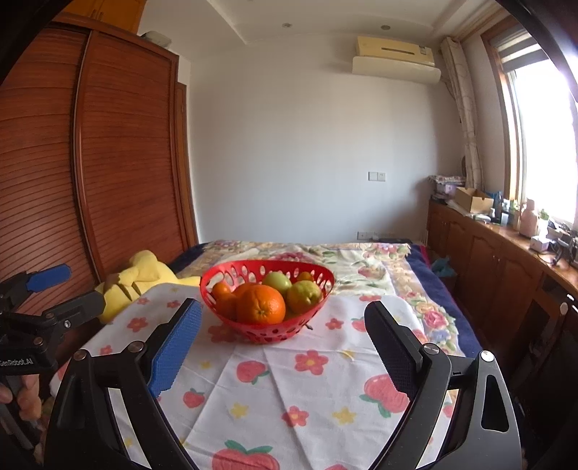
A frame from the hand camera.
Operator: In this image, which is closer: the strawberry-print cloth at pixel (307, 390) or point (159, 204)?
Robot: Should be the strawberry-print cloth at pixel (307, 390).
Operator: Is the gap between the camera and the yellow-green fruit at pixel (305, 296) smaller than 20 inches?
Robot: yes
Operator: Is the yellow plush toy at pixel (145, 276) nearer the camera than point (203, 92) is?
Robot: yes
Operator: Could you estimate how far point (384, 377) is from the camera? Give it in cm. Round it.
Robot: Estimated at 27 centimetres.
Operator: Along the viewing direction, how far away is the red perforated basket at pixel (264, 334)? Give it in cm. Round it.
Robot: Its depth is about 32 centimetres.
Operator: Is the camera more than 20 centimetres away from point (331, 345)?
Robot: yes
